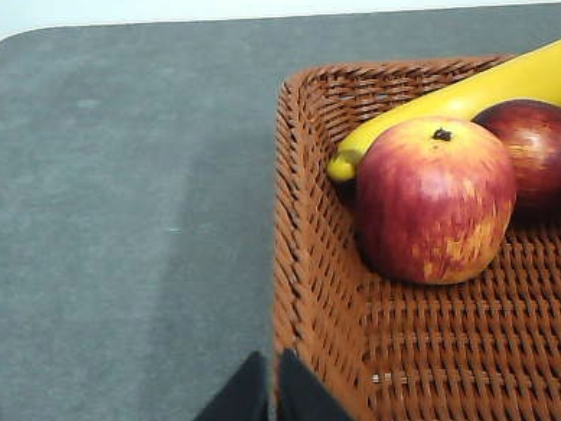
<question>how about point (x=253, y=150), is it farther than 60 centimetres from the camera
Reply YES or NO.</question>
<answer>NO</answer>
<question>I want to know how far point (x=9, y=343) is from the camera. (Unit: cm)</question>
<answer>29.6 centimetres.</answer>
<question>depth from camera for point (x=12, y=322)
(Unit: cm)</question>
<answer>It's 30.8 centimetres away.</answer>
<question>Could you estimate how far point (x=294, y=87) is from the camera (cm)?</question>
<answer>It's 37.2 centimetres away.</answer>
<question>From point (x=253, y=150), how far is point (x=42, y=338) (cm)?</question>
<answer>I'd say 19.9 centimetres.</answer>
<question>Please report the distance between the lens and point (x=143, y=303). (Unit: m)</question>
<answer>I'd estimate 0.315 metres.</answer>
